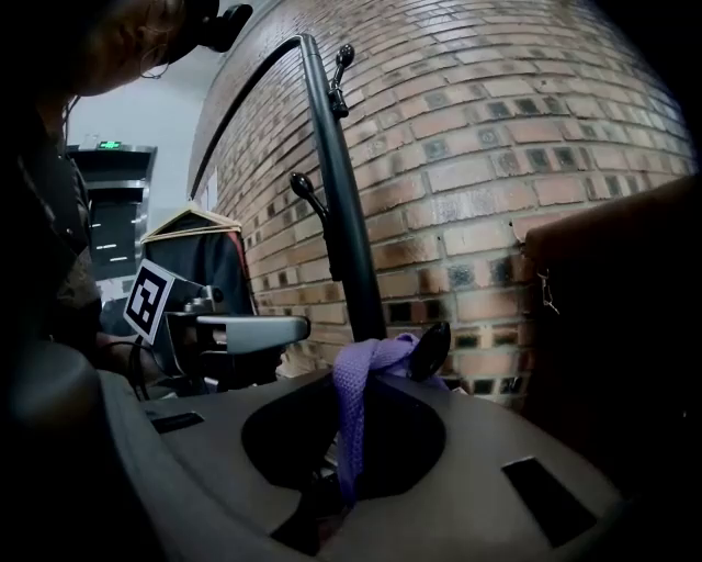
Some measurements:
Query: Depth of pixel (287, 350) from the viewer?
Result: 23.3 inches.
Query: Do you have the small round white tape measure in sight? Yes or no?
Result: No.
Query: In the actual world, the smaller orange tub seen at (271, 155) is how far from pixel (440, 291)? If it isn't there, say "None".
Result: None
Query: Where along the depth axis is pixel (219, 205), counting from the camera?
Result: 31.0 inches.
